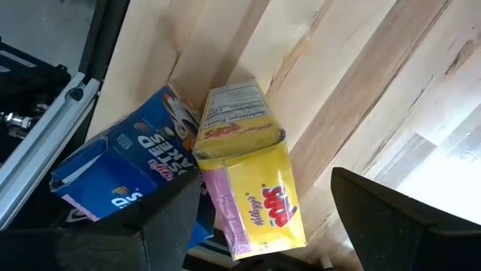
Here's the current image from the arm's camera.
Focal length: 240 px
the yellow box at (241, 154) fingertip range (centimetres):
1.8
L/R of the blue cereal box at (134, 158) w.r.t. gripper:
left
